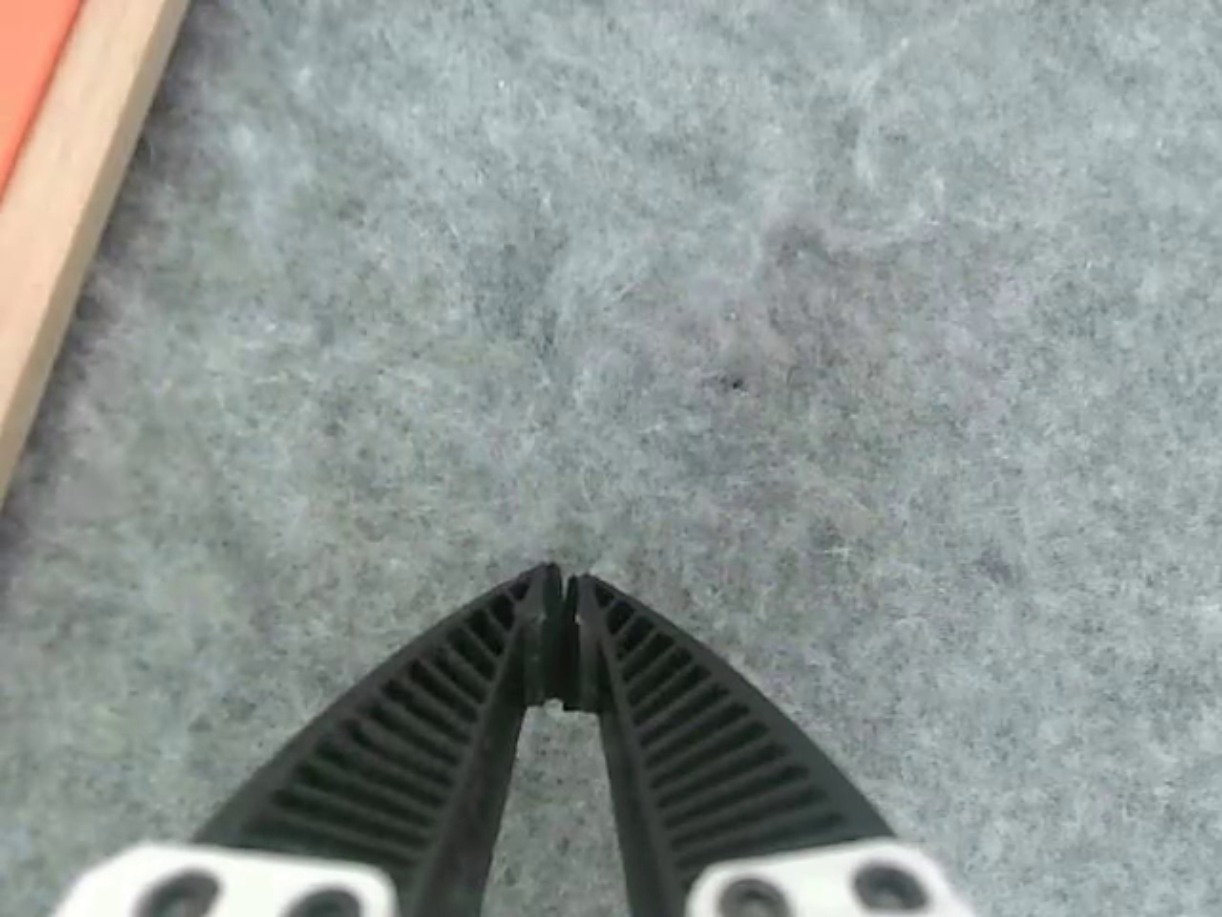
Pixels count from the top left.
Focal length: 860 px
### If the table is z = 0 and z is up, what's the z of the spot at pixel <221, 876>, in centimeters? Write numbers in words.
Six centimetres.

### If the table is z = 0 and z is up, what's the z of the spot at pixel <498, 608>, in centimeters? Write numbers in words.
Two centimetres.

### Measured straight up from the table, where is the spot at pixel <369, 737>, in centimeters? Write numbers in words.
Four centimetres.

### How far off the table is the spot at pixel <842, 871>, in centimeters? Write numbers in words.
Seven centimetres.

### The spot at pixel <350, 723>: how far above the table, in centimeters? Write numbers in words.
Four centimetres.

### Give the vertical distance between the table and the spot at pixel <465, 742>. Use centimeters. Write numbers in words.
Four centimetres.

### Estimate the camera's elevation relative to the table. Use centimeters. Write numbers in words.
Fourteen centimetres.

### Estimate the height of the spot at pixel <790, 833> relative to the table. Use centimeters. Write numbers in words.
Six centimetres.

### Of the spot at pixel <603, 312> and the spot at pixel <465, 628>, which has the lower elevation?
The spot at pixel <603, 312>.

